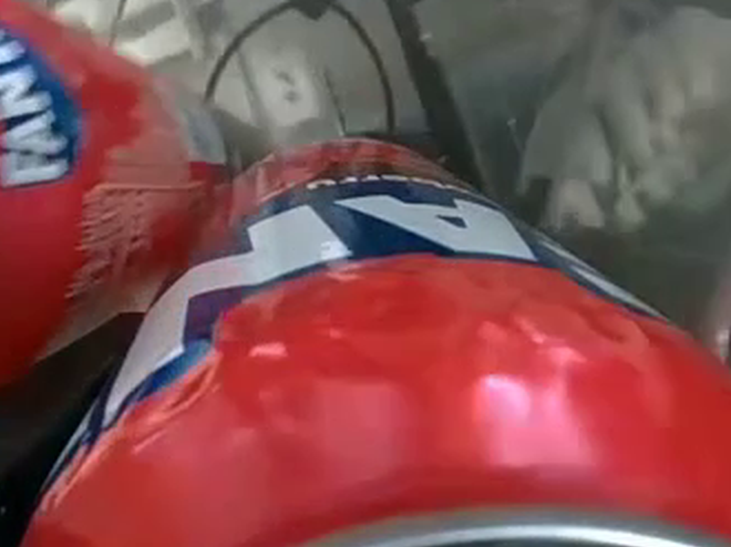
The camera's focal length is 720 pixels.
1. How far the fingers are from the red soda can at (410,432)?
~58 millimetres
